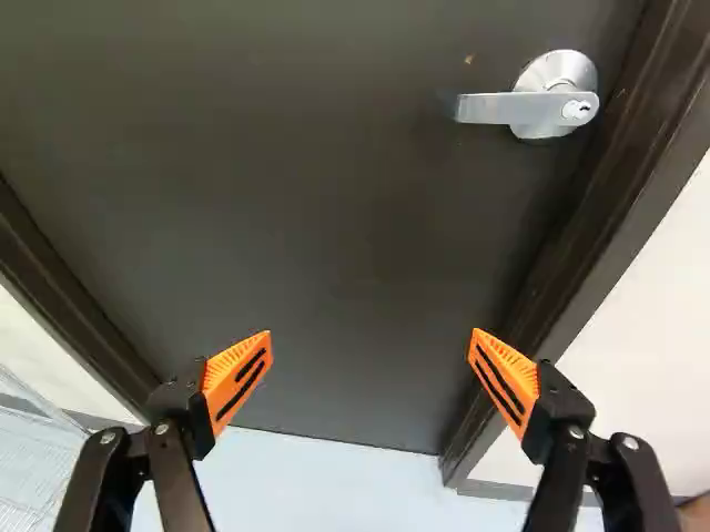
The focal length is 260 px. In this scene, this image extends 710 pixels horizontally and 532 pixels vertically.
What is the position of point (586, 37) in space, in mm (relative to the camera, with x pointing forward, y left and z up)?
(252, -219, 238)

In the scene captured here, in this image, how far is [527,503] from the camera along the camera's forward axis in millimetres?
836

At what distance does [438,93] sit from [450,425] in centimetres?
83.0

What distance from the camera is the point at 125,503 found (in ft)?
0.320

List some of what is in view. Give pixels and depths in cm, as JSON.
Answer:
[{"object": "lever handle", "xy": [533, 108], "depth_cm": 23.9}, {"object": "closed door", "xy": [333, 244], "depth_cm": 44.4}]

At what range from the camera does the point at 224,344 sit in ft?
2.210

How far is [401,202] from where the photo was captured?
1.262 ft

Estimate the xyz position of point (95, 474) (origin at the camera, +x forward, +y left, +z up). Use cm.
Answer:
(8.7, 9.2, -6.8)

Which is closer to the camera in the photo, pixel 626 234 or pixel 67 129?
pixel 626 234

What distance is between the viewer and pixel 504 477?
78.6 cm

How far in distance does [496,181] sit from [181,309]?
26.78 inches

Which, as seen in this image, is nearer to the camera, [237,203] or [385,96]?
[385,96]

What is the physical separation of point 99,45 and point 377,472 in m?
1.168

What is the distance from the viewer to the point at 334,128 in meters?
0.337

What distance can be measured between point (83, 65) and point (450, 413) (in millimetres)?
989

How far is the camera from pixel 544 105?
0.236 metres

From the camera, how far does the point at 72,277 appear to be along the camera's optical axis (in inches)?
22.57

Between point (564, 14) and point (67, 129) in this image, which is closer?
point (564, 14)
